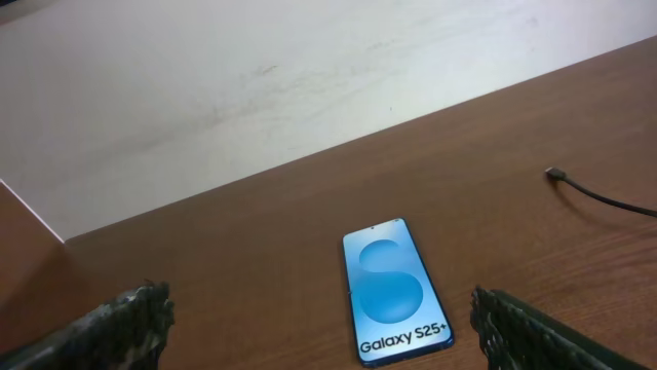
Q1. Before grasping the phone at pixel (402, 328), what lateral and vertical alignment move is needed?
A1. Right: 0.060 m; down: 0.148 m

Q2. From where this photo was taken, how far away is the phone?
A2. 0.267 m

